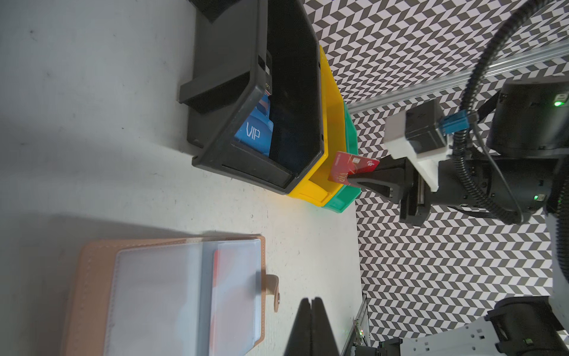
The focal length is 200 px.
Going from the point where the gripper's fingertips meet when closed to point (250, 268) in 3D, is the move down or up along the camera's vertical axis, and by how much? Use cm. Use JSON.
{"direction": "down", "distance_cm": 2.8}

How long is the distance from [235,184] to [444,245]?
802mm

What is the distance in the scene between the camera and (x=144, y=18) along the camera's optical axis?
14.0 cm

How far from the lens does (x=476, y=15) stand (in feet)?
1.685

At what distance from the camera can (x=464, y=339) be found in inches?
13.51

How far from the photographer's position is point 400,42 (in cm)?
57.9

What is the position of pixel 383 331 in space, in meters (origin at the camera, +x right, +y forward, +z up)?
(0.325, 0.776, -0.519)

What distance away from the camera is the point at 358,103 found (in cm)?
85.5

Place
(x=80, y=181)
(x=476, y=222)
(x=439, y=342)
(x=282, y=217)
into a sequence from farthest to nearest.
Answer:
(x=476, y=222)
(x=439, y=342)
(x=282, y=217)
(x=80, y=181)

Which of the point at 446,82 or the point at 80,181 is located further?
the point at 446,82

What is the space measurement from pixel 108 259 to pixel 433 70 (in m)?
0.934

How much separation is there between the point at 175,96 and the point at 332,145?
25.9 cm

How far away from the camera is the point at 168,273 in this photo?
13.8cm

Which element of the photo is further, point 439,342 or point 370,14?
point 370,14

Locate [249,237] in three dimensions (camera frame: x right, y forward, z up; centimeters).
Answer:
(-5.5, 22.0, -5.0)

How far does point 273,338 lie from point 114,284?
19.4 centimetres

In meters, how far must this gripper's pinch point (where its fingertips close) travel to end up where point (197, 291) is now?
0.104

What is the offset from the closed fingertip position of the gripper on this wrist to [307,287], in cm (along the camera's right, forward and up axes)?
(1.4, 25.3, -11.0)

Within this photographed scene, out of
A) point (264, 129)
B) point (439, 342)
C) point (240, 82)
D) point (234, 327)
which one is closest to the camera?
point (240, 82)

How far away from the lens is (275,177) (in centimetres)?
21.3

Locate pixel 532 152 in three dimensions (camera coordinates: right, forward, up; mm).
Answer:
(221, 188, 34)

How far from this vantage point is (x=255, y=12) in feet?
0.455

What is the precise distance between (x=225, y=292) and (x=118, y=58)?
17.7cm

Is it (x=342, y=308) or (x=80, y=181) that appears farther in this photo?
(x=342, y=308)

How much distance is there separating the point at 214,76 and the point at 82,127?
0.258 feet

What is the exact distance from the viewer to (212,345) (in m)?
0.161

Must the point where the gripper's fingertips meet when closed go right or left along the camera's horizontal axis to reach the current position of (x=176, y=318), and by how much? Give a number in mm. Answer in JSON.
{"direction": "left", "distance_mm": 88}
